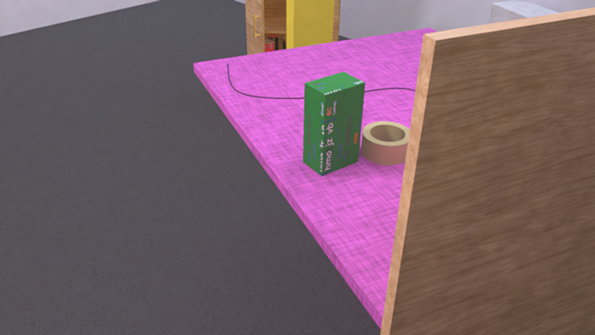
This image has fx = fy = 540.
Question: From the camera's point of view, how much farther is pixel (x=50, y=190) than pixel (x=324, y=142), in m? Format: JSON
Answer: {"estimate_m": 1.44}

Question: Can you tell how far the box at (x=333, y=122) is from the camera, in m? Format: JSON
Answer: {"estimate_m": 1.05}

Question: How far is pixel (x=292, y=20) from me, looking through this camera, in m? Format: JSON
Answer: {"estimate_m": 2.63}

